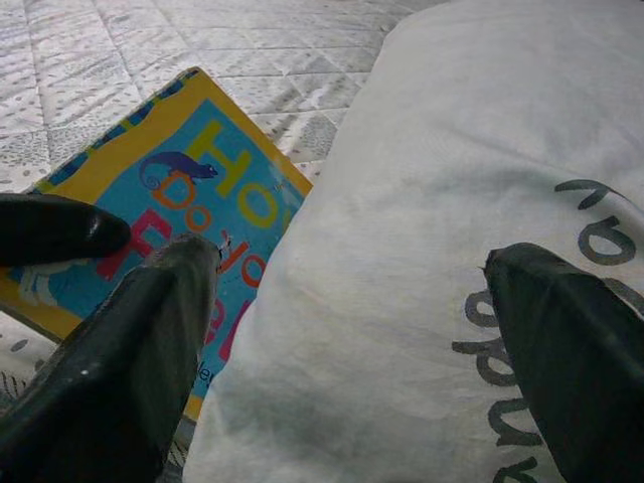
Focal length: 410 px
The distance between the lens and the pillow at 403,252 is 6 inches.
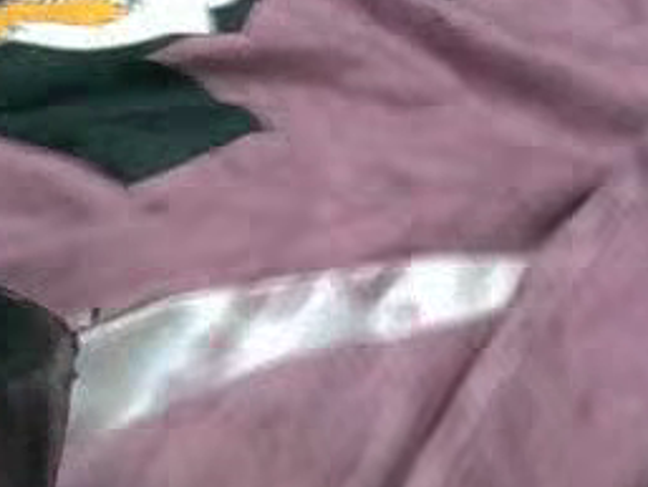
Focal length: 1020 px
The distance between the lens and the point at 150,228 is 9 inches.
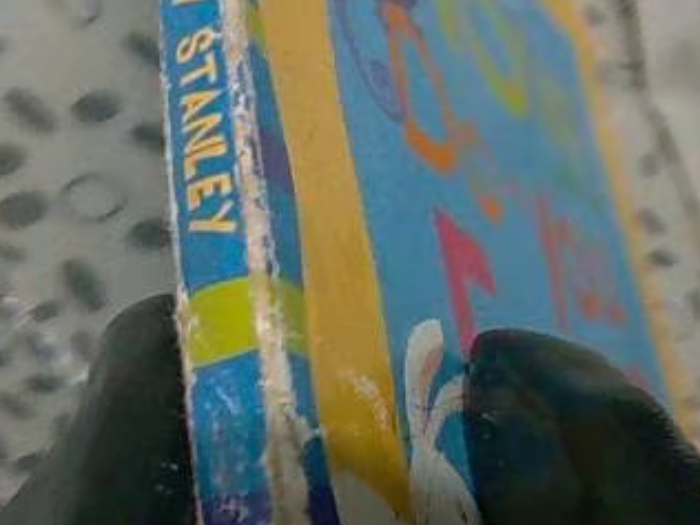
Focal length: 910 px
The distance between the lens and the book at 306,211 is 3 inches.
